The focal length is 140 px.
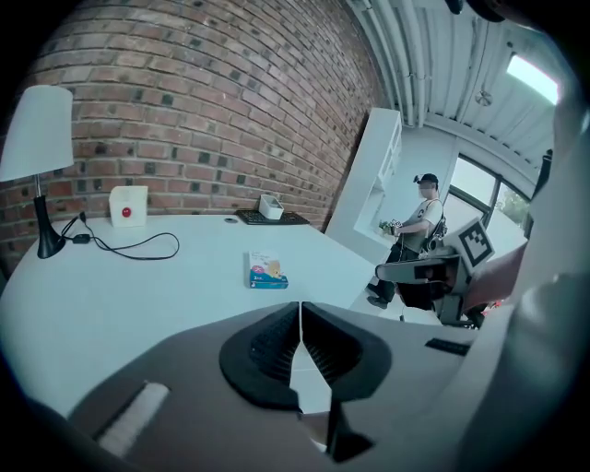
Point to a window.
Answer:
[530, 78]

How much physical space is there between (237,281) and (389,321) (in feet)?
0.980

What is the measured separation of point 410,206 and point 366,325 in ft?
7.843

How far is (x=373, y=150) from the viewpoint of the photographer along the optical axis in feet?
3.299

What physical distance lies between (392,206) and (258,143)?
209.9cm

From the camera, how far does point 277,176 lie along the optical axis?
2.413ft

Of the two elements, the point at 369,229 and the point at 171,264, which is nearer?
the point at 171,264

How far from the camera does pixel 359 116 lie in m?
0.967

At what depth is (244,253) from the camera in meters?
0.391

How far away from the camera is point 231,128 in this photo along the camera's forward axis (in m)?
0.445

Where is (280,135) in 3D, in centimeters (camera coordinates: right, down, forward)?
(-8.4, -49.4, 61.4)

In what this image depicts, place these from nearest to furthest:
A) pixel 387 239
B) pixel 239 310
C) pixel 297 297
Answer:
pixel 239 310
pixel 297 297
pixel 387 239

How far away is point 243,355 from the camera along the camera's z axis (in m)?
0.041

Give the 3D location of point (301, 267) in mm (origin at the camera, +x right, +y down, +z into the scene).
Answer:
(14, 106, 424)

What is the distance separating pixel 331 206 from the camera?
4.476 ft

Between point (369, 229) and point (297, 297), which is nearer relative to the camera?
point (297, 297)

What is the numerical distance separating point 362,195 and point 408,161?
4.844 feet

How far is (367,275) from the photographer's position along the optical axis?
20.07 inches
